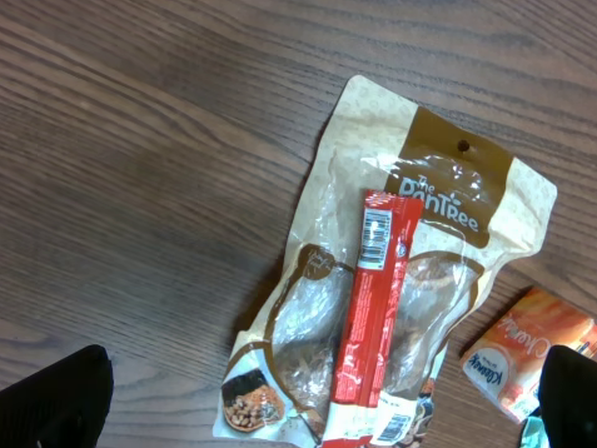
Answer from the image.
What depth does the camera see pixel [582, 275] at (millimeters)?
275 mm
Pixel [582, 230] is how far from the camera (millimeters)?
267 mm
What distance is there between pixel [219, 199] and pixel [195, 142] (millimeters)?
35 mm
Report the depth value at pixel [195, 142]. (in millimeters)
235 mm
Determine whether pixel [515, 397] is positioned at a distance of less than 100 mm from the camera. Reply YES or NO.
NO
what depth is pixel [219, 199] at
(in millimeters)
243 mm
